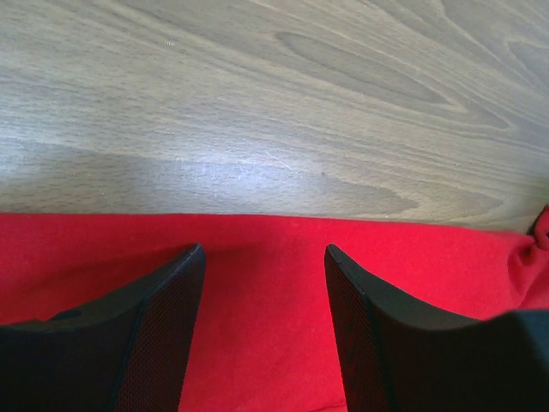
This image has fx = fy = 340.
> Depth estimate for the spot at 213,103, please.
Approx. 15.3 cm.
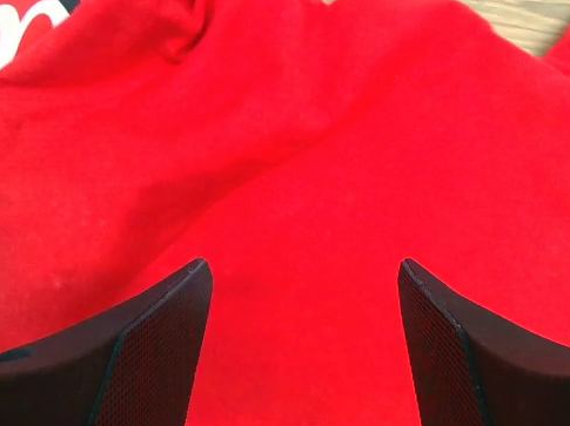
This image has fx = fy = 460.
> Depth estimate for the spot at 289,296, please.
Approx. 25.0 cm.
